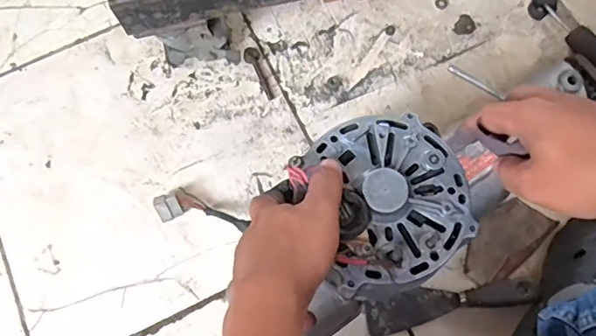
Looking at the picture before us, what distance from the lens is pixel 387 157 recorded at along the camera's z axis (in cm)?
41.2

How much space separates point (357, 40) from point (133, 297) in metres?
0.433

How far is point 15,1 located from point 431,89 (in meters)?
0.576

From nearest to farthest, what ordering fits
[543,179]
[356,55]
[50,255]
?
[543,179] → [50,255] → [356,55]

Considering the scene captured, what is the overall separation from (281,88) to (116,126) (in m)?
0.218

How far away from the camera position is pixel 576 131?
0.289 meters

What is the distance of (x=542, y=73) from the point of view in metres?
0.588

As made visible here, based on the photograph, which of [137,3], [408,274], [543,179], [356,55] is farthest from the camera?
[356,55]

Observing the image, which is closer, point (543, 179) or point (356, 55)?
point (543, 179)

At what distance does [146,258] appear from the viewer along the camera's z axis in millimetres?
615

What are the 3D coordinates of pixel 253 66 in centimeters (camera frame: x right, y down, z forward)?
(-5.8, -13.4, 67.2)

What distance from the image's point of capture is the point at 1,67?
67.4 centimetres

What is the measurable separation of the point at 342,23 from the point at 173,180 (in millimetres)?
308

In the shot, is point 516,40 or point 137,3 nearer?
point 137,3

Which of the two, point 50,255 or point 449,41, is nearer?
point 50,255

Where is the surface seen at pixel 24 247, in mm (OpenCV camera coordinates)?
(-327, 95, 613)

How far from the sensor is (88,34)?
692mm

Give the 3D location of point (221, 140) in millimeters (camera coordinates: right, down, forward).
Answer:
(-98, -35, 655)

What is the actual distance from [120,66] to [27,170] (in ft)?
0.574

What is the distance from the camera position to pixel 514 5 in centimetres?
69.9

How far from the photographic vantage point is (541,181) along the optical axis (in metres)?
0.299

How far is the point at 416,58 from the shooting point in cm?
68.3

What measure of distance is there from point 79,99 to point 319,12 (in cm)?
33.8
